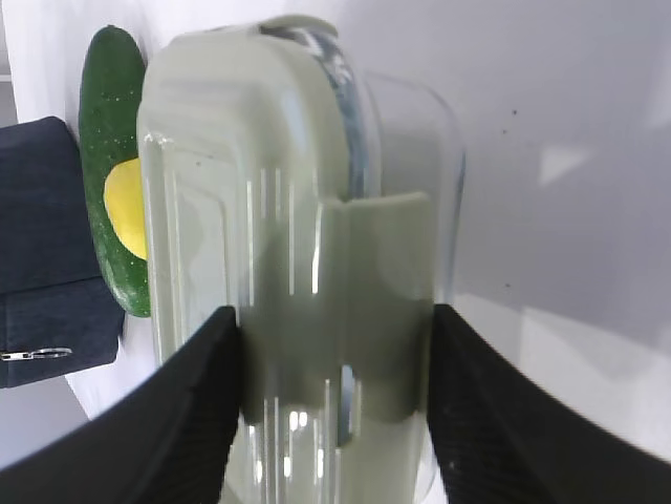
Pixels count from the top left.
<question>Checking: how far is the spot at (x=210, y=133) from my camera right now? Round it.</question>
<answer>About 11 centimetres from the camera.</answer>
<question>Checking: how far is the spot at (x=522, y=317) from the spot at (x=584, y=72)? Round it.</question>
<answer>I'd say 6 centimetres.</answer>
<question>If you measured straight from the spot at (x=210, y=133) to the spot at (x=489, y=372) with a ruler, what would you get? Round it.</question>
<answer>Best guess: 7 centimetres.</answer>
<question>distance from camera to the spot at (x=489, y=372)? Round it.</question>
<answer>9 centimetres or so.</answer>
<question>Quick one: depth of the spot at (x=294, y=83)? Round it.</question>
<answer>10 centimetres from the camera.</answer>
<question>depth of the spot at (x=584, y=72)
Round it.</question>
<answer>Somewhere near 10 centimetres.</answer>
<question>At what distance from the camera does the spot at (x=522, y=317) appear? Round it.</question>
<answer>12 centimetres from the camera.</answer>
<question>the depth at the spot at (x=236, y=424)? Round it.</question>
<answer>11 centimetres, roughly.</answer>
